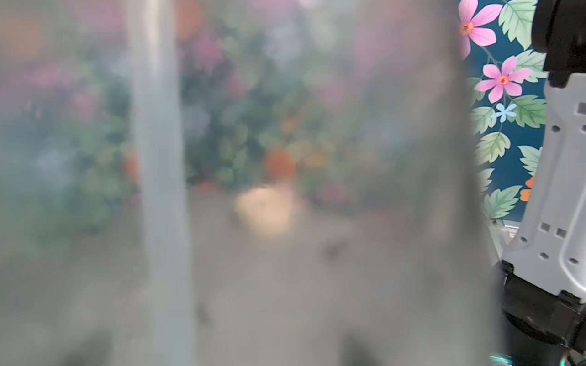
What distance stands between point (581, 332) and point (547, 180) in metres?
0.132

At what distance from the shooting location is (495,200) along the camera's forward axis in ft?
2.271

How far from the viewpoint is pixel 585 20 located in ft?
0.796

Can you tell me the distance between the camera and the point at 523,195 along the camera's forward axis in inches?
26.57

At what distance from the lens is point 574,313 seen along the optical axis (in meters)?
0.313

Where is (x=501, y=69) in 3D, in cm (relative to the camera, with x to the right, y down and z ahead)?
(33.7, -17.9, 59.2)

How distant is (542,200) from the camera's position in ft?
0.970

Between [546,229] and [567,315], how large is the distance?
0.075 m

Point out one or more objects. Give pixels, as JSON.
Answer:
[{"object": "smoky bottle", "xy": [42, 185]}]

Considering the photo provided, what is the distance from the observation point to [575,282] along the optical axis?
302mm

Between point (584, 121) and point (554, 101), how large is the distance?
2.1cm

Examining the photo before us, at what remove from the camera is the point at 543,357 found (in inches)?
13.89

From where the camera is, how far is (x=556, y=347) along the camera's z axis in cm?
33.8

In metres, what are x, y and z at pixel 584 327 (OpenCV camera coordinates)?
(0.238, 0.113, 0.318)

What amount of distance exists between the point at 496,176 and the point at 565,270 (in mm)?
409
